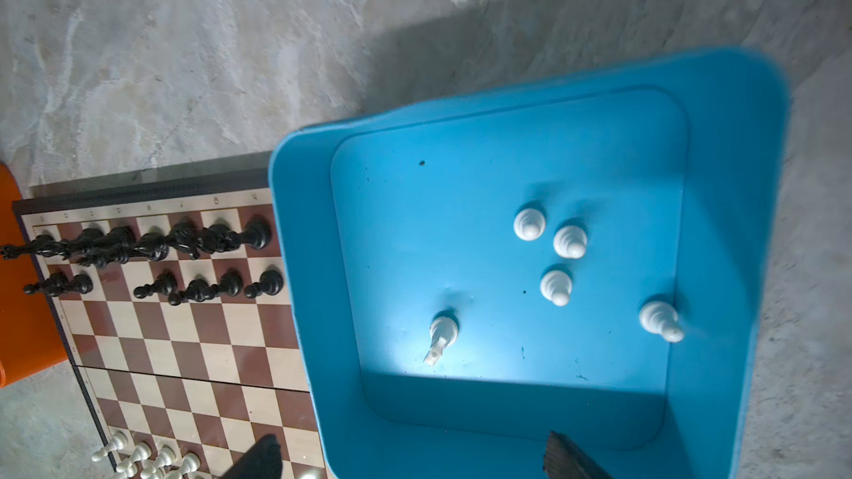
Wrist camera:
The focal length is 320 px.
**Question:** Suppose two copies of the board at (192, 379) slid sideways at the same speed in opposite directions. Which way, right or left, is the one that exits the photo first going?
**Answer:** left

**Question:** If you pull the black pawn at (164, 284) toward the centre of the photo, on which side of it are you, right or left?
**Answer:** right

**Question:** From the camera's view, which way should the gripper move to get away from the black pawn: left or right?
**Answer:** right

